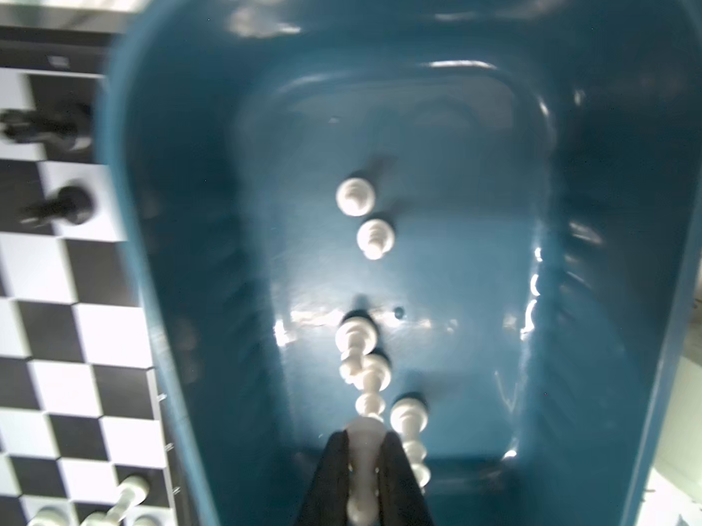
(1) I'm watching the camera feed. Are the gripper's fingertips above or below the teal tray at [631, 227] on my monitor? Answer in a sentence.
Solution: In the image, the gripper's fingertips are below the teal tray at [631, 227].
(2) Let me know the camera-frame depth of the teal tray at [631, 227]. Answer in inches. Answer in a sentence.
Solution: The camera is 4.3in from the teal tray at [631, 227].
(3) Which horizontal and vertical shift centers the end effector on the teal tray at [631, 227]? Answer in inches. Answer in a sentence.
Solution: Shift it 3.5in right and 1.9in up.
